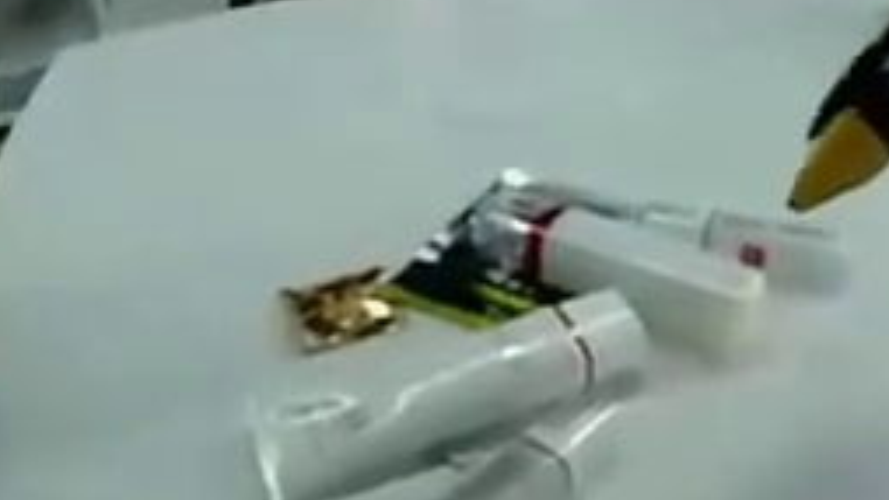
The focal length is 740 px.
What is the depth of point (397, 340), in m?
0.390
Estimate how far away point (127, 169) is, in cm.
58.0
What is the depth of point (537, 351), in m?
0.337
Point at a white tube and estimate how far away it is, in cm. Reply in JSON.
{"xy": [369, 414], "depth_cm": 33.3}
